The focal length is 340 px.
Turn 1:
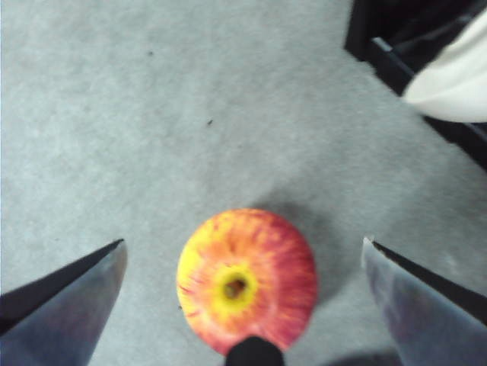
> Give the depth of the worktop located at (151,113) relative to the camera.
237mm
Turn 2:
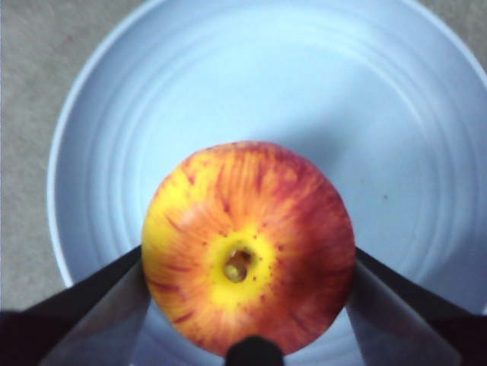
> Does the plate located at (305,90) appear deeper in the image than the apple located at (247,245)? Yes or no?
Yes
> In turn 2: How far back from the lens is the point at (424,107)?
170mm
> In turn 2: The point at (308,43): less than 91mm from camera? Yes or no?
No
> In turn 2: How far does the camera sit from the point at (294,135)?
169mm
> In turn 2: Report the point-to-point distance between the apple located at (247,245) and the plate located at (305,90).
104mm
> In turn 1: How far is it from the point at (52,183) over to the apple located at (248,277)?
167mm
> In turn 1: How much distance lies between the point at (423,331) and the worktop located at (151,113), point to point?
202mm
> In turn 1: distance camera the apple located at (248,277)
155mm
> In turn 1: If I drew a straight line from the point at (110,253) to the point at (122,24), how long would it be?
200mm
